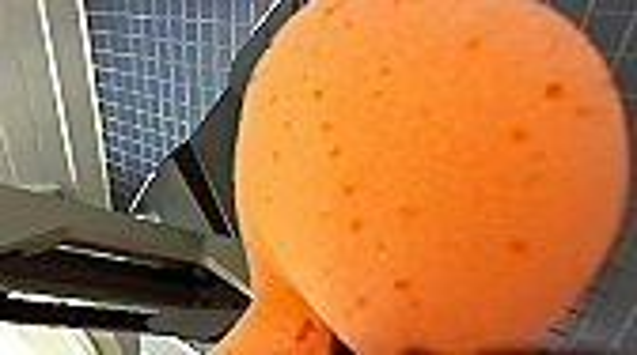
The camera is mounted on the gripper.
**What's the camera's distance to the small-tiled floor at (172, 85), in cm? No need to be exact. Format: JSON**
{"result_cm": 89}

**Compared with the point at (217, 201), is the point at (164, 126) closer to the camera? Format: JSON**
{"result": false}

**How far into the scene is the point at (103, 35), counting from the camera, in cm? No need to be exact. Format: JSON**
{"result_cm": 95}

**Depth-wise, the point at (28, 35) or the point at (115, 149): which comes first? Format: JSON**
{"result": "point at (28, 35)"}

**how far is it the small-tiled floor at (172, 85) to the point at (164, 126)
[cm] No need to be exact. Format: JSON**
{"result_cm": 13}

